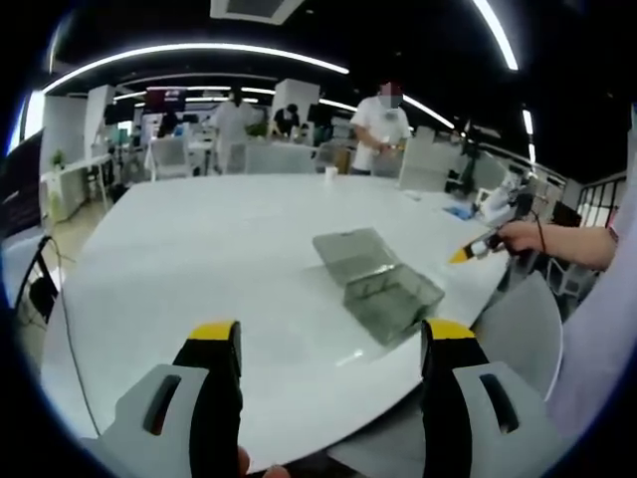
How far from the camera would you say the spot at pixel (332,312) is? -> 34.0 centimetres.
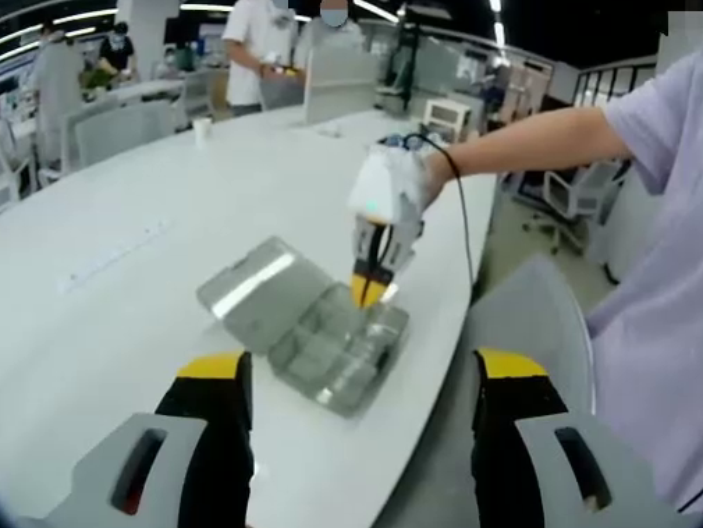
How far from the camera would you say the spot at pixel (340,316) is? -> 37.9 centimetres.
